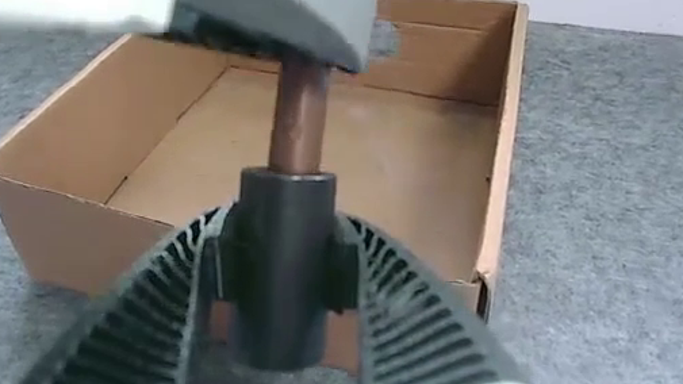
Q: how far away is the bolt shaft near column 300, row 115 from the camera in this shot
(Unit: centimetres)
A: 11.7 centimetres
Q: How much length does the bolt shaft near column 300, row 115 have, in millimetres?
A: 22 millimetres
